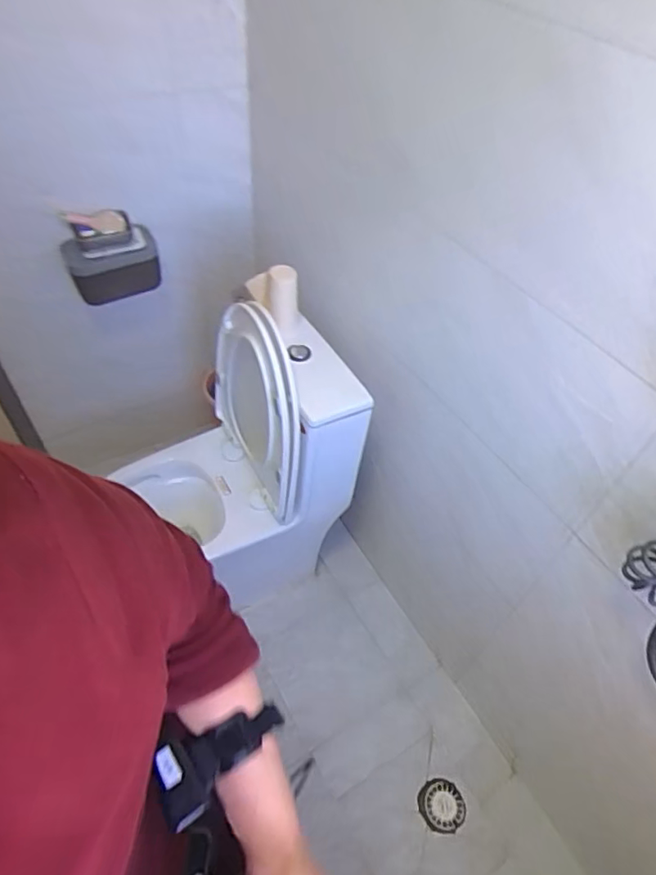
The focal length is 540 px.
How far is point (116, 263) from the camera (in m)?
1.207
